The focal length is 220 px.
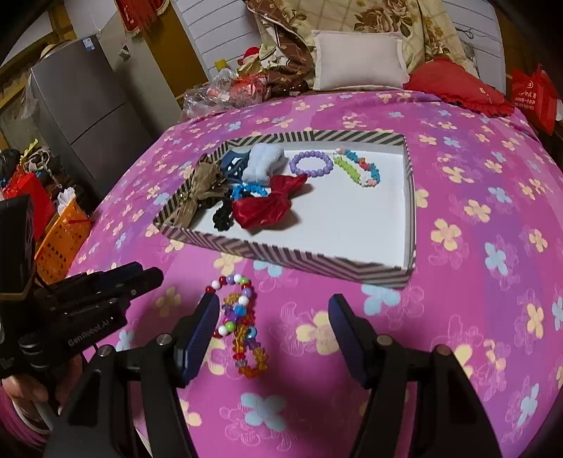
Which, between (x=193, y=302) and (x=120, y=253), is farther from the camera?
(x=120, y=253)

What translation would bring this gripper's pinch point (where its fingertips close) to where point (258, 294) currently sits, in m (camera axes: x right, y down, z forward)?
(-0.014, 0.015, 0.076)

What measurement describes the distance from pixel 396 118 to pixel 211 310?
49.0 cm

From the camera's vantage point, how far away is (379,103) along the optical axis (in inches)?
15.34

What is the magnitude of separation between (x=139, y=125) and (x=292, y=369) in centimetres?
165.6

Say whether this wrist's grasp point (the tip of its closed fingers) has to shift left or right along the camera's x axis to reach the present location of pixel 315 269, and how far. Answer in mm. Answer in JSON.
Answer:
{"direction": "right", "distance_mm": 38}

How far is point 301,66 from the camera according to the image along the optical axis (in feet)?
2.25

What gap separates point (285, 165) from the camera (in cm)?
32.8

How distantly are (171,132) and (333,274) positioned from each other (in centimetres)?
88.7

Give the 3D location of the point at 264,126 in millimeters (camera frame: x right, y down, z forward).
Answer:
(-18, -292, 493)

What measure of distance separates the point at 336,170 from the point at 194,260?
0.750ft

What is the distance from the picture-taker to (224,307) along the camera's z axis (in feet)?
0.66

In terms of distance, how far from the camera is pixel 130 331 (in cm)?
22.2

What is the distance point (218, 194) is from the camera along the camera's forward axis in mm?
303

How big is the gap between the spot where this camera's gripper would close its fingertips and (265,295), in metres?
0.08

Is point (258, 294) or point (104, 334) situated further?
point (258, 294)

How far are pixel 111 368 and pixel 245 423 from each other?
0.13m

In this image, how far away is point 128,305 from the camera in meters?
0.13

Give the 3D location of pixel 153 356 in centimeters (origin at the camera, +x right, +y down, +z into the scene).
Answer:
(-4.4, 4.3, 6.4)

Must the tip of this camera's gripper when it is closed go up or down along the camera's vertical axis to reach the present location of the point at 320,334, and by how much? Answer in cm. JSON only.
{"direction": "down", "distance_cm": 4.0}

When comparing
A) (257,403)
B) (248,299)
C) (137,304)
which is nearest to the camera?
(257,403)

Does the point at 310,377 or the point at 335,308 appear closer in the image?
the point at 335,308

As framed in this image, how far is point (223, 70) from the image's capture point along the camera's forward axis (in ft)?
2.69

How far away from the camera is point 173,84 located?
1.09m

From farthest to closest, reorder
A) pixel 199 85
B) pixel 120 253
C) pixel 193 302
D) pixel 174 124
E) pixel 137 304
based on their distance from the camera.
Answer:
pixel 174 124 → pixel 199 85 → pixel 120 253 → pixel 137 304 → pixel 193 302

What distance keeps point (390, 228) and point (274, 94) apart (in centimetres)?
88.4

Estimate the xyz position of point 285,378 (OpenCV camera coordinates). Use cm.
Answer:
(1.2, 10.9, 14.7)
